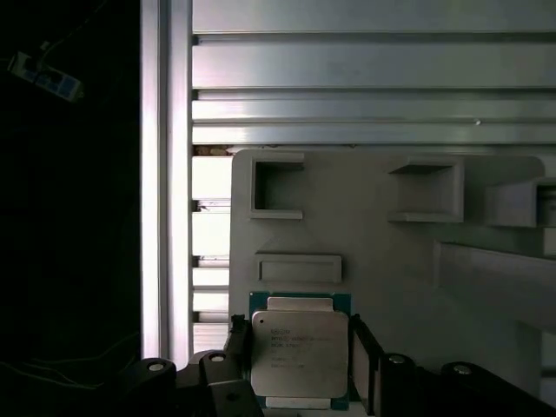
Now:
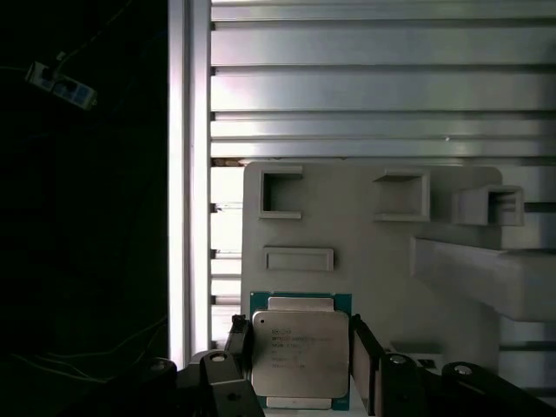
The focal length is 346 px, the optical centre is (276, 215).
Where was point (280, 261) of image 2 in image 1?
[276, 270]
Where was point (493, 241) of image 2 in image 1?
[533, 245]
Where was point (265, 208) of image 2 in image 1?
[258, 206]
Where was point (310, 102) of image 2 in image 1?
[313, 77]
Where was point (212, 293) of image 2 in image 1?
[194, 308]
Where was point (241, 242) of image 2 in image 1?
[229, 247]
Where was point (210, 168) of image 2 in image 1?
[191, 158]
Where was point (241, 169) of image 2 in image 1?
[229, 159]
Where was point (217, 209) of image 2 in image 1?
[201, 207]
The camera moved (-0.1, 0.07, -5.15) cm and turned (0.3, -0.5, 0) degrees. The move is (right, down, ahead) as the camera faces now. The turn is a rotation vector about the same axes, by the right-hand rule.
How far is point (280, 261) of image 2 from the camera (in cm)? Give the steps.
Match in image 1: (276, 270)
Lens distortion: small
With the camera's turn undone = (276, 270) rotated by (-0.3, 0.5, 0) degrees = (279, 272)
Shift in y = 272 - 261 = 11 px
Pixels from centre = 272 - 215 = 57 px
Depth = (focal length · move down - pixels from centre · move ahead) / shift = (346 · 0.07 - 57 · (-5.15)) / 11 = (24.22 - (-293.55)) / 11 = 317.77 / 11 = 28.9 cm
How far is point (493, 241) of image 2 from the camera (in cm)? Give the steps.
Match in image 1: (533, 245)
Lens distortion: small
With the camera's turn undone = (533, 245) rotated by (-0.3, 0.5, 0) degrees = (538, 247)
Shift in x = 538 - 493 = 45 px
Pixels from centre = 538 - 276 = 262 px
Depth = (focal length · move right - pixels from centre · move ahead) / shift = (346 · (-0.1) - 262 · (-5.15)) / 45 = (-34.6 - (-1349.3)) / 45 = 1314.7 / 45 = 29.2 cm
